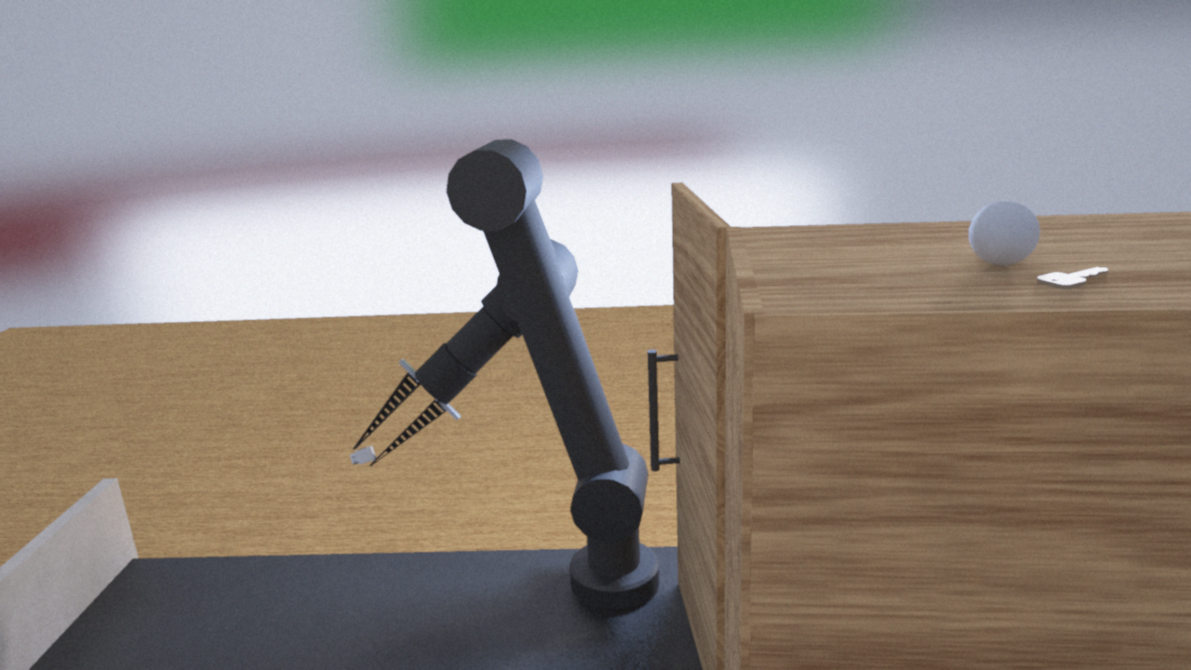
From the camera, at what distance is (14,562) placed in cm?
101.8

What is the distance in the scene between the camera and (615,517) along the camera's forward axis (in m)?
1.038

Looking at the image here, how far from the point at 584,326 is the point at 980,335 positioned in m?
4.514

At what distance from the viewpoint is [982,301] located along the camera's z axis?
50.2cm

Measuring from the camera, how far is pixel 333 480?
3355 mm

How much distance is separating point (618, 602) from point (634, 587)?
2.7 centimetres

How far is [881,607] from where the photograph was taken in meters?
0.554

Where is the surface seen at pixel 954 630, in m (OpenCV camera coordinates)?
(0.234, 0.192, 0.554)

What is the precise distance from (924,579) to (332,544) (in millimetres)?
2685

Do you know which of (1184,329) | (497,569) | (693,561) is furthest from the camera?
(497,569)

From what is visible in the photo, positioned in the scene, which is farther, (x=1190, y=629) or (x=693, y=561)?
(x=693, y=561)

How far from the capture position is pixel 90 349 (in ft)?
16.462

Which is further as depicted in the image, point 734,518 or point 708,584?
point 708,584

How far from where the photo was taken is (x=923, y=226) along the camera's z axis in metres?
0.688

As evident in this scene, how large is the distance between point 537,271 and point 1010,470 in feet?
1.879

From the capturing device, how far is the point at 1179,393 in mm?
487

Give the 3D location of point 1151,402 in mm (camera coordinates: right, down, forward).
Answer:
(320, 39, 490)

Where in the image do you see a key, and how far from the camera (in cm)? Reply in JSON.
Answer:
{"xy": [1070, 278], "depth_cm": 52.5}

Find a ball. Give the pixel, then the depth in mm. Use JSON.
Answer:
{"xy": [1004, 233], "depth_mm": 547}
